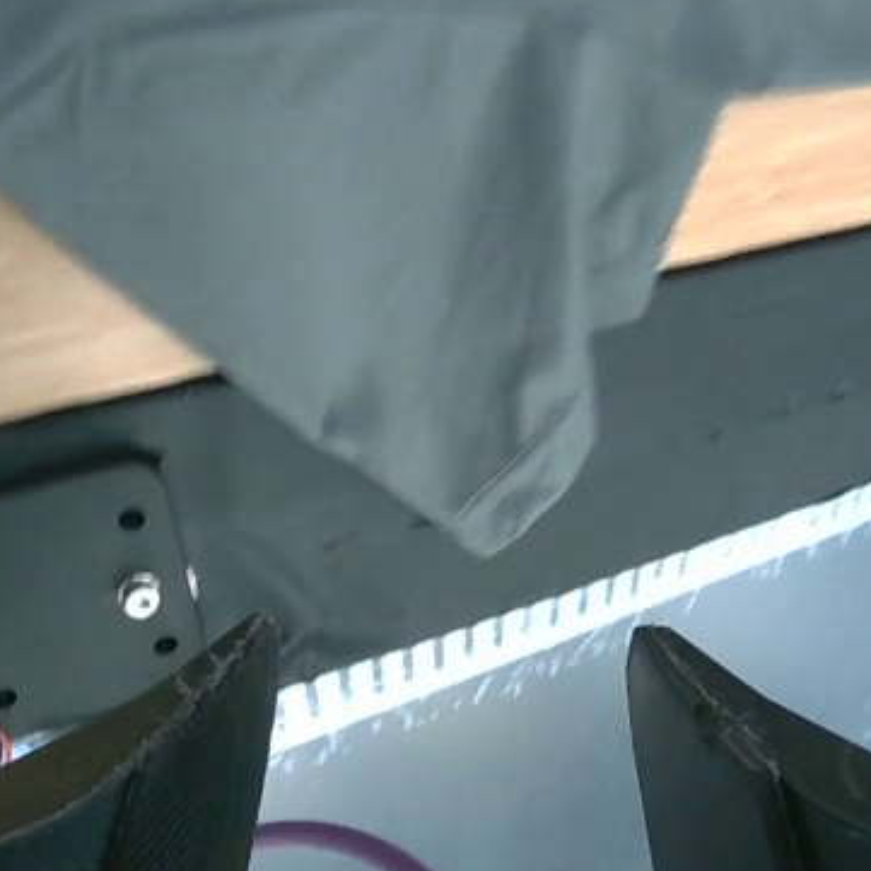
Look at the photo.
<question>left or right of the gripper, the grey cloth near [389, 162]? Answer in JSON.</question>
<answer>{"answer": "left"}</answer>
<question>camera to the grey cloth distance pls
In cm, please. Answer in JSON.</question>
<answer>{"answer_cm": 21.9}</answer>
